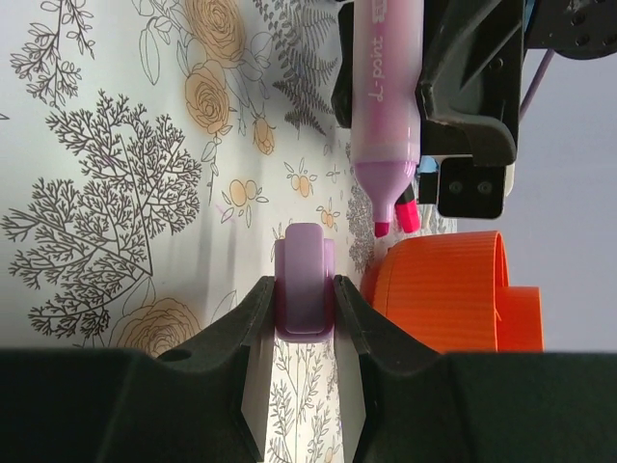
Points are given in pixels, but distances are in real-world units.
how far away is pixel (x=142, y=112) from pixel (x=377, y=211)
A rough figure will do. 9 cm
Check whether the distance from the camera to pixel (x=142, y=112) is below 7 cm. no
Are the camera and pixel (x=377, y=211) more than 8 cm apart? yes
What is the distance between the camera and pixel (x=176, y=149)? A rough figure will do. 15 cm
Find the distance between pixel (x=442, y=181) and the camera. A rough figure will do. 26 cm
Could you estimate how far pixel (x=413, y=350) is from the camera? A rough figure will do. 8 cm
